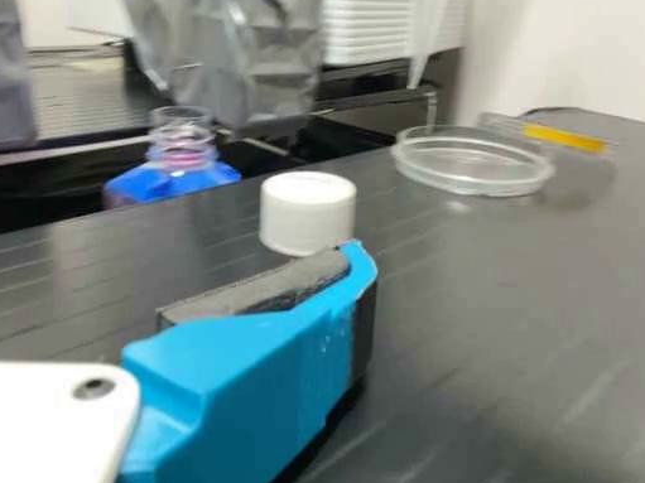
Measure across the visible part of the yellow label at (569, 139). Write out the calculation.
Real size ≈ 5.8 cm
Edge pixels: (525, 128), (604, 148)
Apparent size = √((604 − 525)² + (148 − 128)²) = 81 px
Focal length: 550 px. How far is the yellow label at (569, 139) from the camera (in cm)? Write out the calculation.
Distance from the camera = focal length × real size ÷ apparent size = 550 × 5.8 ÷ 81 = 39.4 cm
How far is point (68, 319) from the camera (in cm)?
18.4
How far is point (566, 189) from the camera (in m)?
0.335
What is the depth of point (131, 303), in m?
0.195
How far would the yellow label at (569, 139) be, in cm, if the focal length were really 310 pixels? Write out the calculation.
Distance from the camera = focal length × real size ÷ apparent size = 310 × 5.8 ÷ 81 = 22.2 cm
